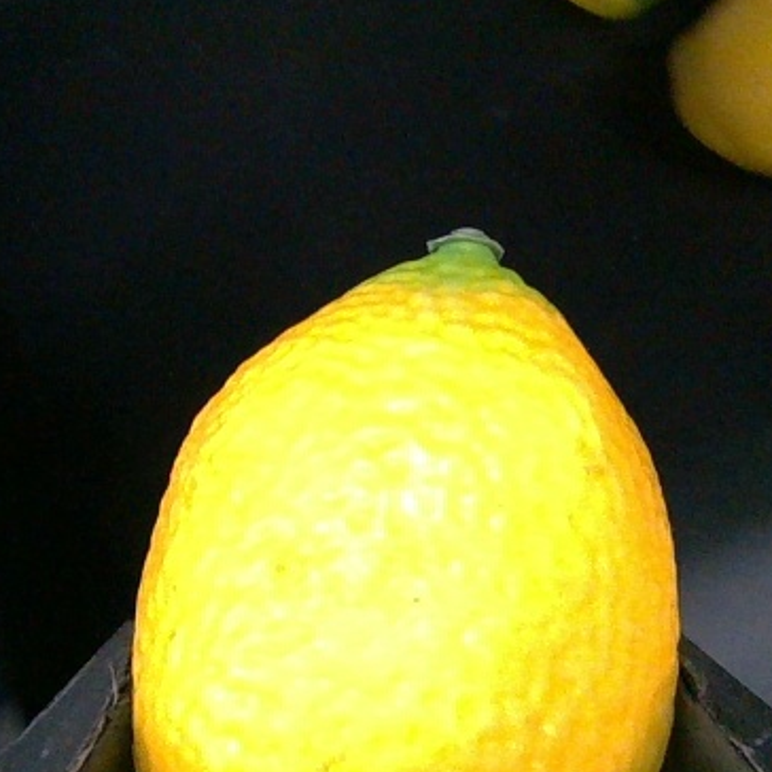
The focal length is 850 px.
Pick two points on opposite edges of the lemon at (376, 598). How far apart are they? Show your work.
Actual size ≈ 5.2 cm
Edge pixels: (138, 598), (675, 598)
Size in the image = 675 - 138 = 537 px
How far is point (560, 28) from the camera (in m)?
0.363
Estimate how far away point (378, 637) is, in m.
0.068
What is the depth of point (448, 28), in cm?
38.3
